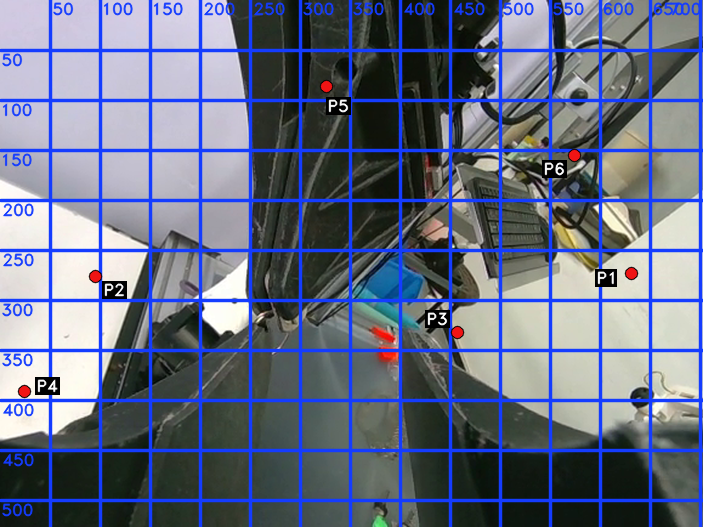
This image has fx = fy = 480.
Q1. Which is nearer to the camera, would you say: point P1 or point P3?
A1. Point P1

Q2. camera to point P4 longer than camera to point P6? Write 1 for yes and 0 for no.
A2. 0

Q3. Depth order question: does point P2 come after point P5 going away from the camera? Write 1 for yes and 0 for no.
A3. 1

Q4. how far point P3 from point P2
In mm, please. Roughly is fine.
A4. 2689 millimeters

